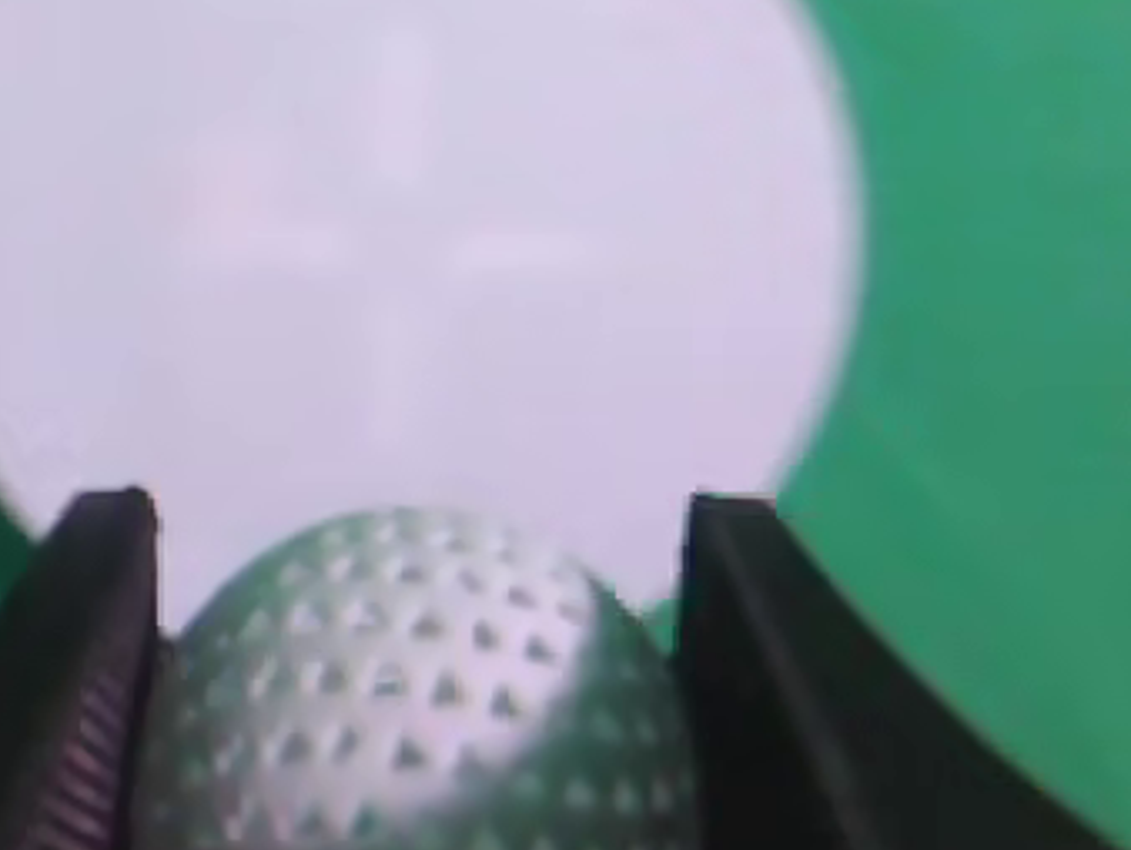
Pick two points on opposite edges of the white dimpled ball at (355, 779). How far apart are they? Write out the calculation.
Real span ≈ 3.4 cm
Opposite edges: (142, 779), (690, 779)
Span in pixels = 690 - 142 = 548 px
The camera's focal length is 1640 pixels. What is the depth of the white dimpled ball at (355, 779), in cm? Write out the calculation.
Depth = focal length * real span / span in pixels = 1640 * 3.4 / 548 = 10.2 cm
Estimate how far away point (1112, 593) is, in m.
0.222
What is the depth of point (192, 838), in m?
0.098
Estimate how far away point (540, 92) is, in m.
0.212
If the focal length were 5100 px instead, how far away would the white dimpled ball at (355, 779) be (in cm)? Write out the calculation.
Depth = focal length * real span / span in pixels = 5100 * 3.4 / 548 = 31.6 cm
